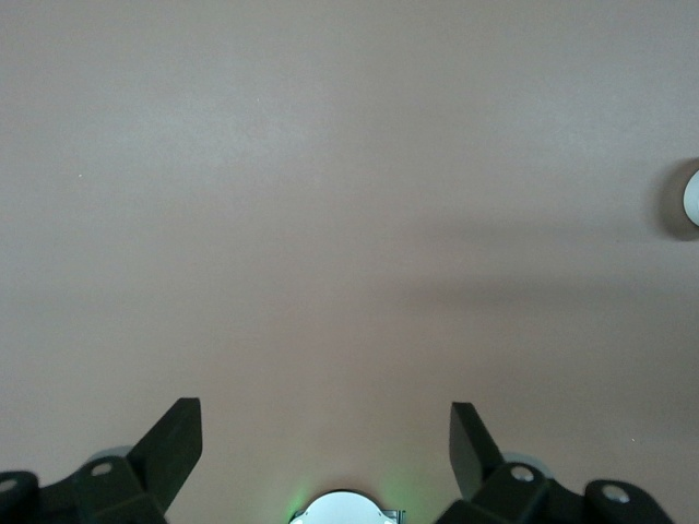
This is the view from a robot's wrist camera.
Less than 100 cm from the camera: is that where point [151, 404] is? Yep.
In three-dimensional space, how far apart are point [679, 329] and point [387, 167]? In cm, please. Looks like 51.5 cm.
Determine the distance from point [151, 404] to point [343, 108]. In cm, please. I'd say 55.4 cm.
What distance is point [19, 206] from the camera at? In cm, please. Estimated at 62.3 cm.
How far apart, point to point, are point [309, 43] and point [19, 206]? In cm, please. It comes to 49.0 cm.
Please tell me the depth of point [387, 167] as seen from the camera. In cm, please. Somewhere near 60.5 cm.
From where this photo was taken, how far away is point [343, 108]? In cm, please. Depth: 59.0 cm.
What is the depth value of point [157, 198]? In cm, please. Its depth is about 61.8 cm.
